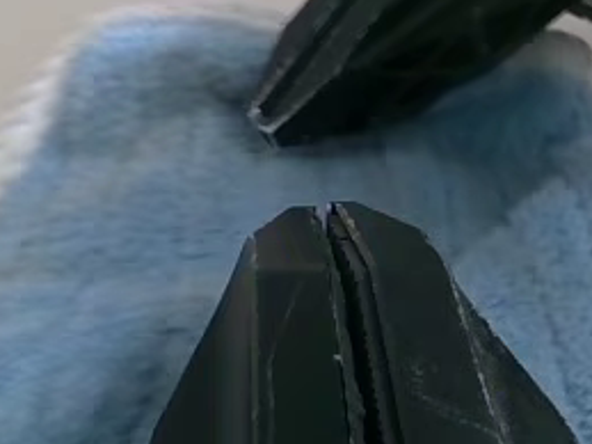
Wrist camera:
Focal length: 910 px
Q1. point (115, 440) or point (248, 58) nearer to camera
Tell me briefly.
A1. Point (115, 440), I think.

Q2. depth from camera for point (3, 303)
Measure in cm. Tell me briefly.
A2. It's roughly 12.5 centimeters from the lens.

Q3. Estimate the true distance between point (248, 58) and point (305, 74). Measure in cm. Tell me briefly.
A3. ~2.0 centimeters

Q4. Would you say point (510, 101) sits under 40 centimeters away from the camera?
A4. yes

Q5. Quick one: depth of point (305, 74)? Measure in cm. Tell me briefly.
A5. Point (305, 74) sits about 16.0 centimeters away.

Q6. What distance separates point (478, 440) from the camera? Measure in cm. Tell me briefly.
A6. The depth is 6.4 centimeters.

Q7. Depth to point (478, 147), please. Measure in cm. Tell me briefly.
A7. About 16.8 centimeters from the camera.

